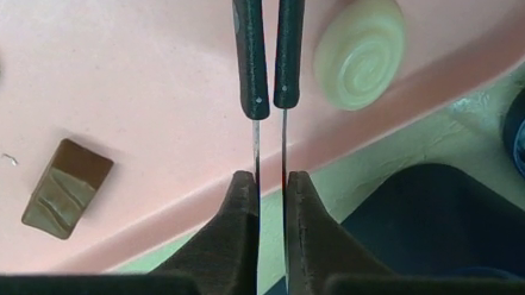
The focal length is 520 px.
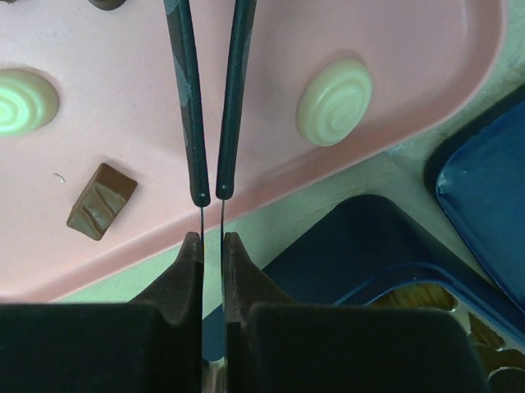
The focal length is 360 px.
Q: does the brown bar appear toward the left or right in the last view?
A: Left
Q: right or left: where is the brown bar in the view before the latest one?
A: Left
